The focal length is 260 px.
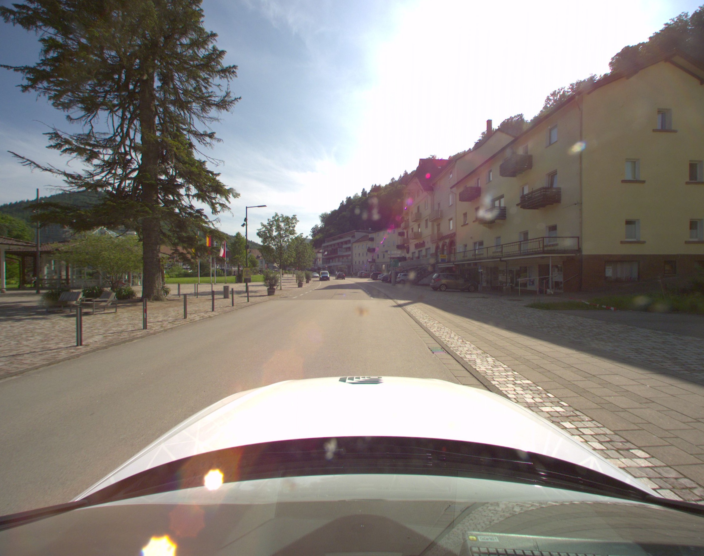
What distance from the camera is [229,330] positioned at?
7379 millimetres

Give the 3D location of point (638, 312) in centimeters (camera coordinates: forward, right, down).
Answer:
(956, 1022, 128)

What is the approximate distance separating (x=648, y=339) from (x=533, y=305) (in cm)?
564

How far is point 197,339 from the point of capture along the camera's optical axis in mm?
6487

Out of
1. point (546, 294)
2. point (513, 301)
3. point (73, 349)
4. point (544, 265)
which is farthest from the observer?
point (544, 265)

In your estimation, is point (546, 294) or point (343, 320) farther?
point (546, 294)

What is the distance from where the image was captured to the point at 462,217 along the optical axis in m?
31.7

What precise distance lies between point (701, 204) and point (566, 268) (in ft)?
29.7

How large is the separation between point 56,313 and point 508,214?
2876cm

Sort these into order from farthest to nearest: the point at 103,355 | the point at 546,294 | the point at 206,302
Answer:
the point at 546,294 > the point at 206,302 > the point at 103,355

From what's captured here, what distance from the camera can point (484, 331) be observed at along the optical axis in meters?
7.15

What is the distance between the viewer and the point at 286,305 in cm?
1299

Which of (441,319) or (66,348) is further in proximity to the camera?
(441,319)

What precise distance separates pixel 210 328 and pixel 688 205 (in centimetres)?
2751

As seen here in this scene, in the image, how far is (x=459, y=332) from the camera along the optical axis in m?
7.16

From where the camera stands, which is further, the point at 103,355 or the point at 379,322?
the point at 379,322

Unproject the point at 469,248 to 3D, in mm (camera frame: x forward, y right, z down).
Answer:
(30025, 12833, -3102)

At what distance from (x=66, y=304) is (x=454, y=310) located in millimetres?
15018

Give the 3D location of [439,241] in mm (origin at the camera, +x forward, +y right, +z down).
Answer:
(38541, 12135, -5070)

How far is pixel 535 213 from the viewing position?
20.0m

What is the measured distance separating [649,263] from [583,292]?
5423 mm

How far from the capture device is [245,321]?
8.86 m

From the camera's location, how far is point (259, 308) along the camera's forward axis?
12370mm
